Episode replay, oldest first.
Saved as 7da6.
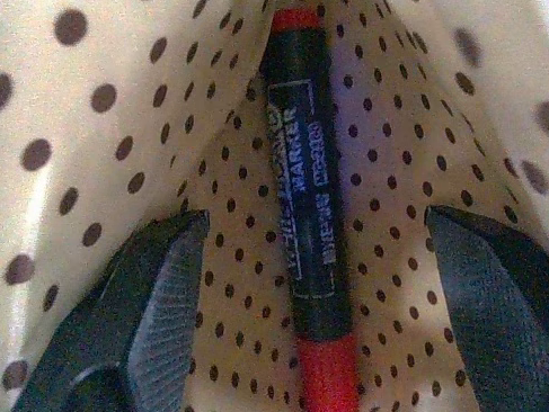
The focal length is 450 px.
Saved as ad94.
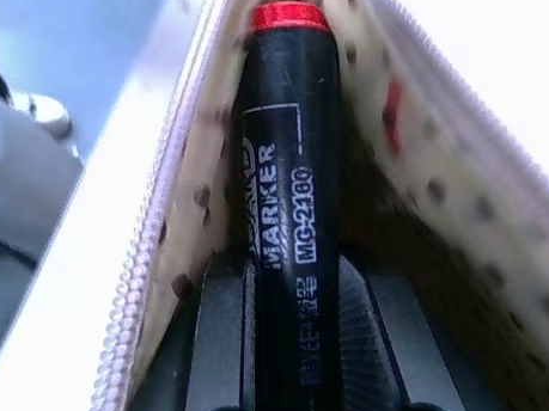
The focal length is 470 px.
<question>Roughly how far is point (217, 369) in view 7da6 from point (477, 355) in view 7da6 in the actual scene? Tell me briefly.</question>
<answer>About 6.9 cm apart.</answer>
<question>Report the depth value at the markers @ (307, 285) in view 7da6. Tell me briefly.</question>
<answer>Its depth is about 13.3 cm.</answer>
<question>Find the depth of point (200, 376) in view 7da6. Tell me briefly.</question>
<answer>12.0 cm, roughly.</answer>
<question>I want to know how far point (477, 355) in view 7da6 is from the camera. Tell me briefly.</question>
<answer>Roughly 8.0 cm.</answer>
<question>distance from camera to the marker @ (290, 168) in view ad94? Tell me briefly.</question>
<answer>Approximately 8.2 cm.</answer>
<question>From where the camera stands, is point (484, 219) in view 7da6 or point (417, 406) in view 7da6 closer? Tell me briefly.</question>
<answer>Looks like point (484, 219) in view 7da6.</answer>
